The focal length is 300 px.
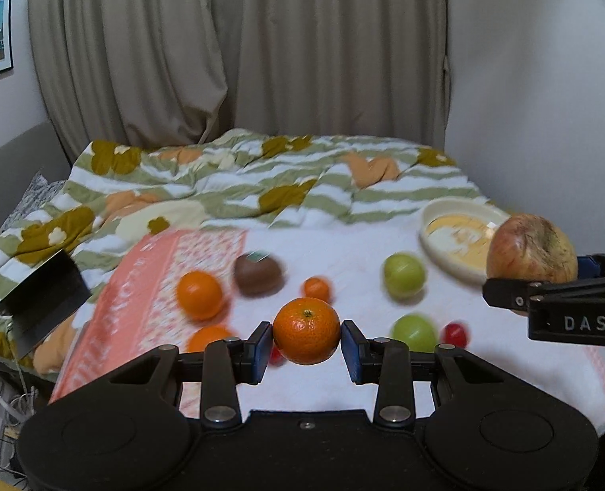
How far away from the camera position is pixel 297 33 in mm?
1143

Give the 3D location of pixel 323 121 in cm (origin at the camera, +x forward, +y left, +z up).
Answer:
(144.9, -10.7, 64.4)

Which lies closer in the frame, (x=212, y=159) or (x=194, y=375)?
(x=194, y=375)

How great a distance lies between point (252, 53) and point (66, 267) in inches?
46.18

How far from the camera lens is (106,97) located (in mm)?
1133

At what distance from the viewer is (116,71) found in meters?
1.042

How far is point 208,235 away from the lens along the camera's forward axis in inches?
17.96

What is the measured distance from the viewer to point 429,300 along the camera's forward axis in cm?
33.6

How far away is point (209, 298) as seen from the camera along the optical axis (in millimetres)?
311

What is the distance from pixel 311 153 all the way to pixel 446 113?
76.3 centimetres

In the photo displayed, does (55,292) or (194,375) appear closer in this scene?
(194,375)

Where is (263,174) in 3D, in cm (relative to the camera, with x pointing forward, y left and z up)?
(103.4, 13.9, 25.5)

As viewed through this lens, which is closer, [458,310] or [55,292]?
[458,310]

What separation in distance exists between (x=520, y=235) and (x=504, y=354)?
204mm

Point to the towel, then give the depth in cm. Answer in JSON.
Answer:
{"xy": [348, 246], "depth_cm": 42.1}

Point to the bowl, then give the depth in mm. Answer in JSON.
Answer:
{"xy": [431, 215], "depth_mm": 450}

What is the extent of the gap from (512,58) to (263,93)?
1131mm

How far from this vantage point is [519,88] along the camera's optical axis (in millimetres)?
734

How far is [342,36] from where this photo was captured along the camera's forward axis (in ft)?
3.755

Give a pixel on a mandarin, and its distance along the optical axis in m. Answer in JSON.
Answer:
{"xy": [306, 331], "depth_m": 0.133}
